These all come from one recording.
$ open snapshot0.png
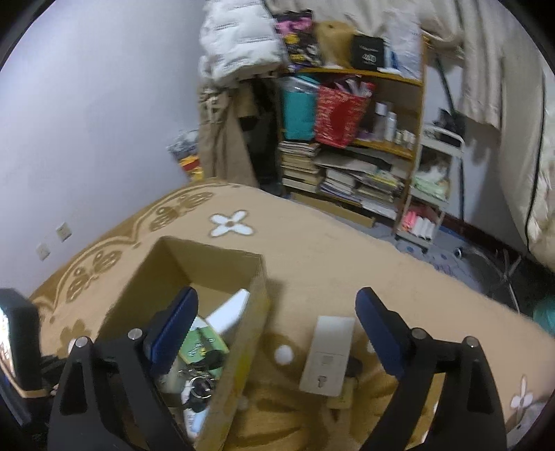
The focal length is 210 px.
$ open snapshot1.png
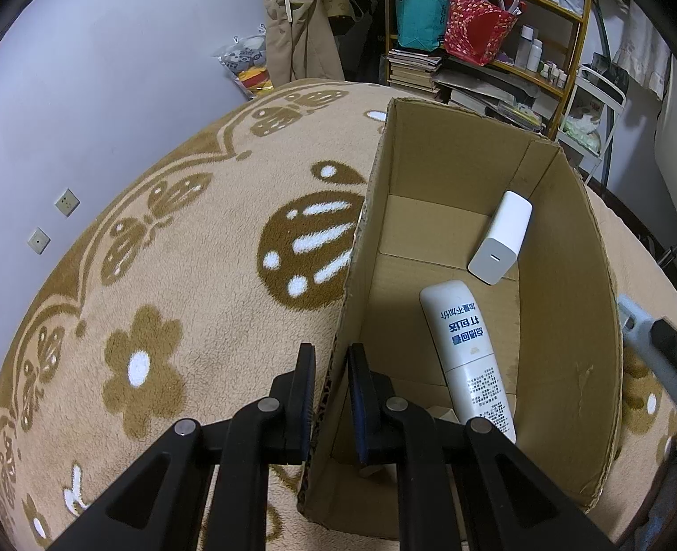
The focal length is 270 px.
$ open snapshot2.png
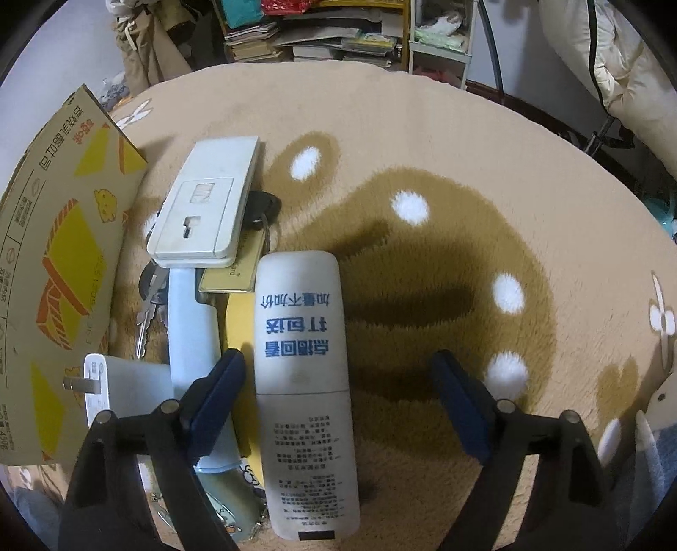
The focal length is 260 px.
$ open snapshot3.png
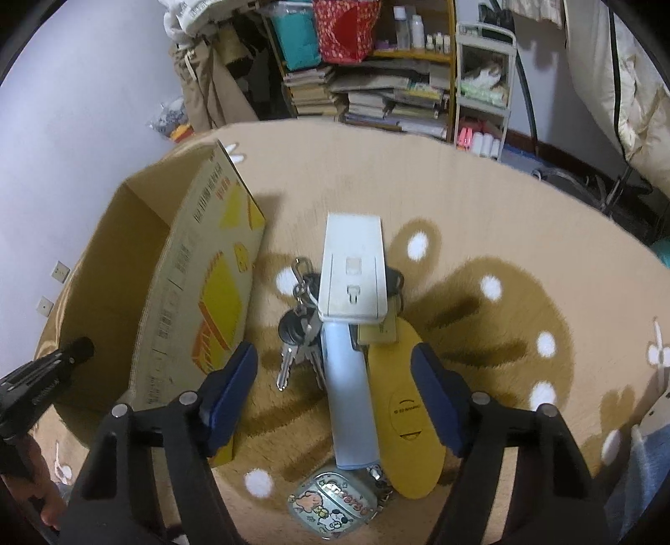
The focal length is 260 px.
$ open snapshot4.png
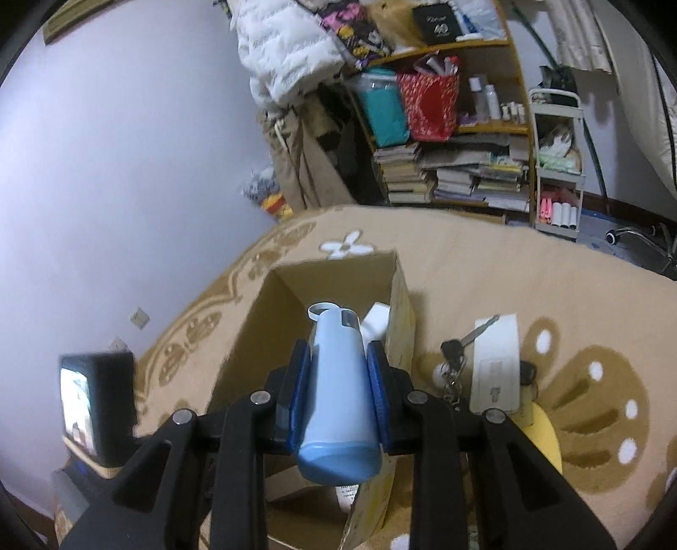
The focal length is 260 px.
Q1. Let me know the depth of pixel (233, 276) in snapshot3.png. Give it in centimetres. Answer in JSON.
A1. {"result_cm": 19.6}

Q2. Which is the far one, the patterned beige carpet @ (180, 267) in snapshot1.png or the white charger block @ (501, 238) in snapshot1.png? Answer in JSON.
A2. {"result": "patterned beige carpet"}

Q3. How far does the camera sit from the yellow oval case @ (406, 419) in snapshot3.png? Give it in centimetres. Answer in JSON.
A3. {"result_cm": 15.3}

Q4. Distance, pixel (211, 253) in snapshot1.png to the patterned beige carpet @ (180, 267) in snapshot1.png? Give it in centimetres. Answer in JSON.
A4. {"result_cm": 3.5}

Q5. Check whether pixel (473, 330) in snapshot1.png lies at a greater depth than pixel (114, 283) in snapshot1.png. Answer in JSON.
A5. {"result": false}

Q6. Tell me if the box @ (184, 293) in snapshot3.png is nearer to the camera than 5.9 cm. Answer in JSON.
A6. {"result": false}

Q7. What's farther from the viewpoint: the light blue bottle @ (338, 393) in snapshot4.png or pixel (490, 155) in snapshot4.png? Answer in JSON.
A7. {"result": "pixel (490, 155) in snapshot4.png"}

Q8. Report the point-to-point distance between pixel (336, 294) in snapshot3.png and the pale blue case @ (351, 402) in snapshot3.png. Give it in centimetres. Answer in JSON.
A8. {"result_cm": 7.5}

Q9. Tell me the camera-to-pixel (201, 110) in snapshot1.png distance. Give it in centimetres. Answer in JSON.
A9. {"result_cm": 88.6}

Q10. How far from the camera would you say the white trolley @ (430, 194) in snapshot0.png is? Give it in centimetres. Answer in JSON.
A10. {"result_cm": 69.6}

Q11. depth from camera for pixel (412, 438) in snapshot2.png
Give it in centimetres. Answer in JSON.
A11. {"result_cm": 10.0}

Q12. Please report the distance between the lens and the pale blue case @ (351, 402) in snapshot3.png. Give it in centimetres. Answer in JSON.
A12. {"result_cm": 15.5}

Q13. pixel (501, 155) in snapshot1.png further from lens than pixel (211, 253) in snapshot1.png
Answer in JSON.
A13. {"result": false}

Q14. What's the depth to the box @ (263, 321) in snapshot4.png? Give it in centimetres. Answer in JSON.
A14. {"result_cm": 25.8}

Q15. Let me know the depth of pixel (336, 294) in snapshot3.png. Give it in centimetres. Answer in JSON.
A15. {"result_cm": 17.8}

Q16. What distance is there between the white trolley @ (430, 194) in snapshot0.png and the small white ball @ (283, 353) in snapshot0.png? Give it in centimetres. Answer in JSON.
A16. {"result_cm": 82.8}

